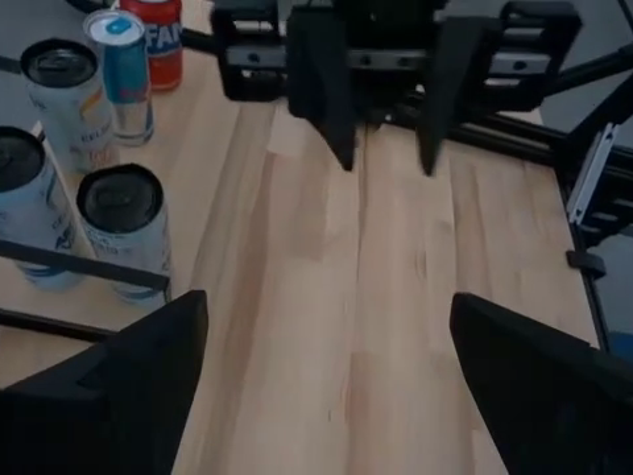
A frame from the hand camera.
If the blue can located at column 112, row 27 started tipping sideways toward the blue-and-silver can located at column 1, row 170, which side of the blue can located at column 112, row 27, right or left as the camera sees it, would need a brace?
left
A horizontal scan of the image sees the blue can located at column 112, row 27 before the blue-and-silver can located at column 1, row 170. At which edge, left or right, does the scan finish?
left
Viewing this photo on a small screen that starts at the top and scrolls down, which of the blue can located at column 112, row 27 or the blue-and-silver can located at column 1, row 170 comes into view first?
the blue can
